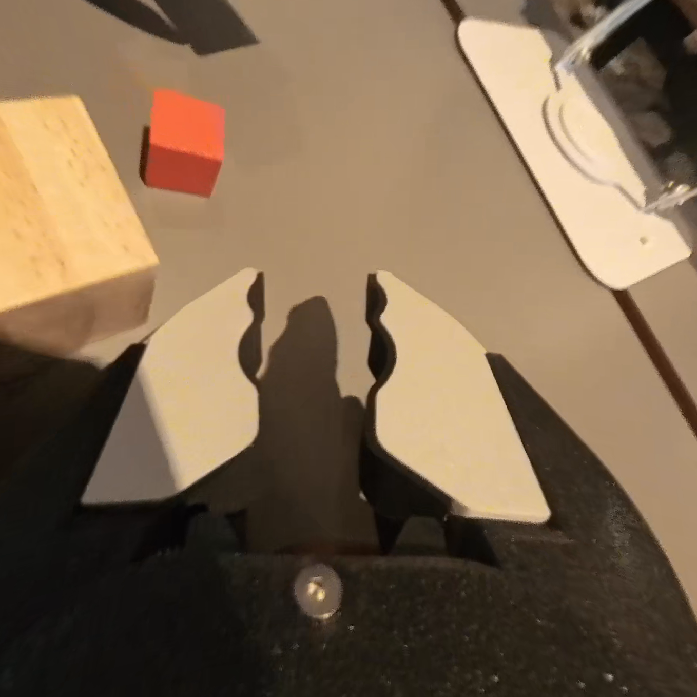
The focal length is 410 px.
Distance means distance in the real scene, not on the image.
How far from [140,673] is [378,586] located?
26 mm

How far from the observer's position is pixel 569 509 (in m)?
0.07

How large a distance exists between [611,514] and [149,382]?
0.263 feet

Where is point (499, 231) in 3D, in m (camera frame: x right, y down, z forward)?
(0.088, -0.072, 0.248)

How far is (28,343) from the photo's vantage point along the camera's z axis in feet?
0.33

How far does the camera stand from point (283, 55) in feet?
0.67

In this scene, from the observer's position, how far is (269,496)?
0.481 feet

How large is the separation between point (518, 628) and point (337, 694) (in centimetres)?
2.1

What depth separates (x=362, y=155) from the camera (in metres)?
0.21

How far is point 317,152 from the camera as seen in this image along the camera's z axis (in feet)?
0.65

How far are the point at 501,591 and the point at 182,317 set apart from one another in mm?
80

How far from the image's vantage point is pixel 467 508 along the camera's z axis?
0.07 meters

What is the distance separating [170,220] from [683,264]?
1.277 feet

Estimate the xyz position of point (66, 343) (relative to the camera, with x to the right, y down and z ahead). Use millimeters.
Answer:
(-83, -2, 115)

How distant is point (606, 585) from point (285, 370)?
11.8 centimetres

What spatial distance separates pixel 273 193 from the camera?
0.584 ft

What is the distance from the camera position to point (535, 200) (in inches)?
10.83

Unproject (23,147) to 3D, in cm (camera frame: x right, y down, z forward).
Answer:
(-7.8, -4.8, 8.7)
